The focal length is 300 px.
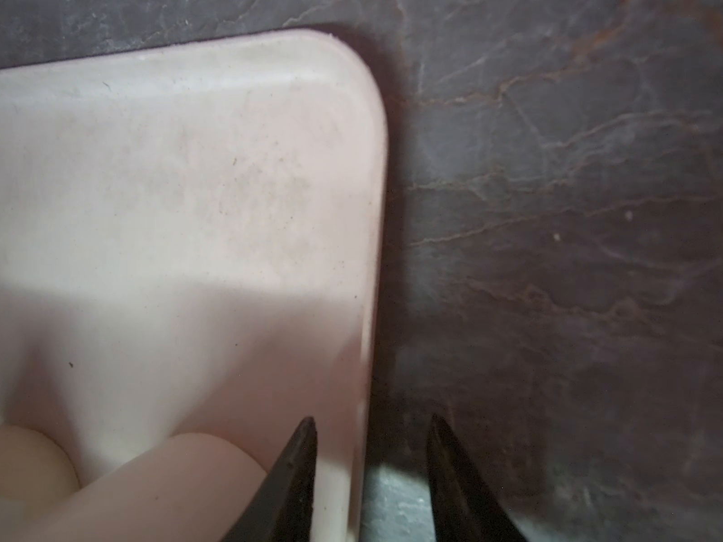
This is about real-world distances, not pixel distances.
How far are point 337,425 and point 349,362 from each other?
2.2 cm

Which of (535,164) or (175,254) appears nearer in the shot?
(535,164)

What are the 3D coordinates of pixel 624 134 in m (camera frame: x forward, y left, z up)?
(0.082, -0.073, 0.035)

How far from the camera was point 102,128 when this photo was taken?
0.139 m

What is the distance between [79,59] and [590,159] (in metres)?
0.218

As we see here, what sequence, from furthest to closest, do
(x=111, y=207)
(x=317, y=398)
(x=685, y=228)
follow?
(x=111, y=207) > (x=317, y=398) > (x=685, y=228)

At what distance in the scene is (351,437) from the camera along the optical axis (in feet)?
0.353

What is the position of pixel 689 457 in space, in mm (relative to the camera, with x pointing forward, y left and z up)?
(81, -88, -47)

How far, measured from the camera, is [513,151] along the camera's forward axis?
0.090 m

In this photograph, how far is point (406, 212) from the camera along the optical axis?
0.100 m

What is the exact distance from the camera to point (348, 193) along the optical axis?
0.339 feet

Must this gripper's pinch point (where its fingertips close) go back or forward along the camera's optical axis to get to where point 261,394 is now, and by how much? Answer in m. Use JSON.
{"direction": "forward", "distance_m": 0.022}

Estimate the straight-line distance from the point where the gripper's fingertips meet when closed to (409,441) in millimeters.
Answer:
19

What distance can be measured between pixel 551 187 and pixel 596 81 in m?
0.029

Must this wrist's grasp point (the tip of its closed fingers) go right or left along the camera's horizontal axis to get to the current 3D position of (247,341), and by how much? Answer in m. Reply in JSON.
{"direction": "left", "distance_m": 0.044}

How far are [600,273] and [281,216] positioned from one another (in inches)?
4.03

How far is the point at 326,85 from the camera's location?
0.342 feet

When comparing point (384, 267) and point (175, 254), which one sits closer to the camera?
point (384, 267)

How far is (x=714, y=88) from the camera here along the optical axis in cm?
7.5

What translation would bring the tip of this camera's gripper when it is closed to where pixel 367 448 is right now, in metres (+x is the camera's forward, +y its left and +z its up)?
(0.013, -0.001, -0.011)

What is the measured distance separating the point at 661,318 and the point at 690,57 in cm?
6.5

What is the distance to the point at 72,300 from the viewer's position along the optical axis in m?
0.148

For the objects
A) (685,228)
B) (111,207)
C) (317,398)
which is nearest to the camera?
(685,228)

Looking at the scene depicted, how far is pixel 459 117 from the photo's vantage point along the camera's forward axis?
9.2 cm

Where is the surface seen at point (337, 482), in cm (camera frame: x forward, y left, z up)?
(11.0, 0.8, -7.0)

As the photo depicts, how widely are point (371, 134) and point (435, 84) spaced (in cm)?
2.4
